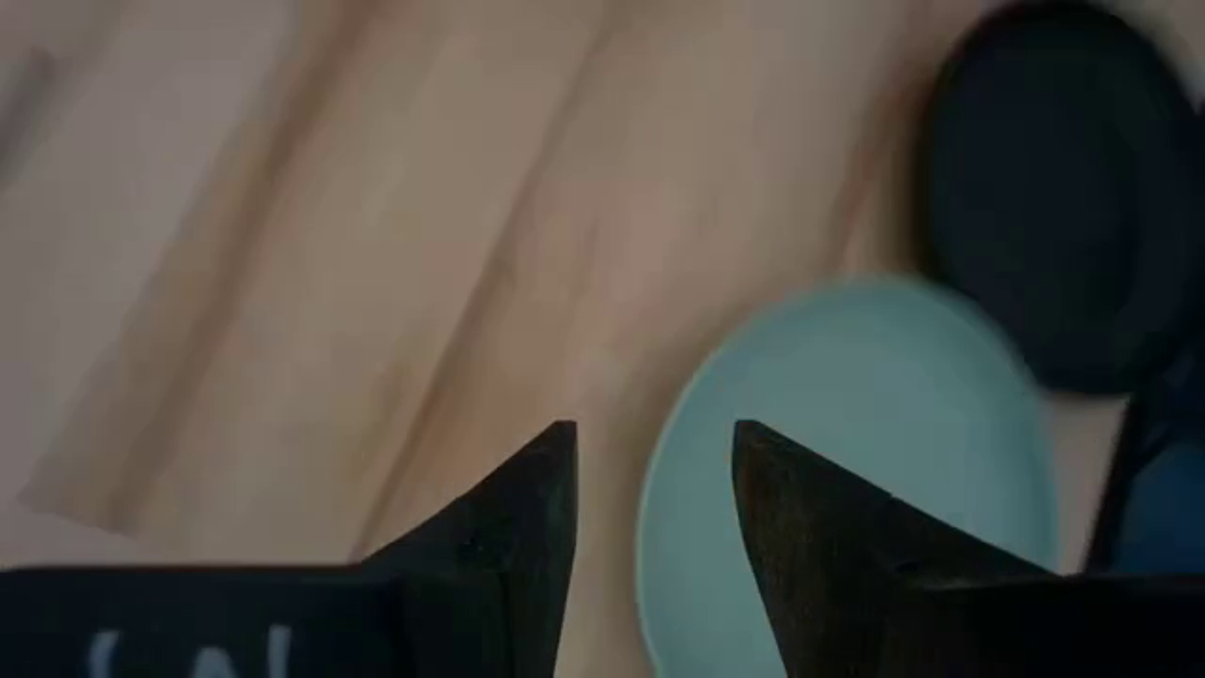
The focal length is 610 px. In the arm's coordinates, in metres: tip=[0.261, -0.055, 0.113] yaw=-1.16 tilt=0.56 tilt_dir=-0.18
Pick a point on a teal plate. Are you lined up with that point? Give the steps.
Teal plate: at (872, 368)
Where the gripper would land: (521, 431)
Gap right in the image ≈ 0.165 m
Gap up in the image ≈ 0.028 m
Image right, in the arm's axes = (cos(yaw), sin(yaw)) = (cos(-1.16), sin(-1.16)) = (0.399, -0.917)
Image up, in the arm's axes = (-sin(yaw), cos(yaw)) = (0.917, 0.399)
Move = gap right × image right + gap up × image up = 0.165 × (0.399, -0.917) + 0.028 × (0.917, 0.399) = (0.092, -0.140) m
Target = tip + move = (0.261, -0.055) + (0.092, -0.140) = (0.353, -0.195) m
Distance to move = √(0.092² + (-0.140)²) = 0.168 m
Lined up (within 0.02 m)? 0.168 ≥ 0.02, so no
